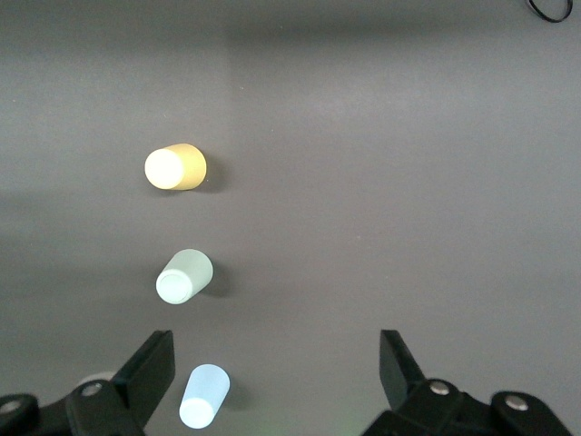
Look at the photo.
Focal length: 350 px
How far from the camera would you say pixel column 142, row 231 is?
Approximately 23.8 inches
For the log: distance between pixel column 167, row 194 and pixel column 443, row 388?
Approximately 22.0 inches
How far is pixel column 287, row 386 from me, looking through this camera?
Approximately 25.7 inches
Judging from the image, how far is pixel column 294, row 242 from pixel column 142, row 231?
Approximately 10.3 inches
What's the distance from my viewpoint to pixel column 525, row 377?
Approximately 25.1 inches
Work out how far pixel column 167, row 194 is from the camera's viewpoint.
Approximately 23.3 inches
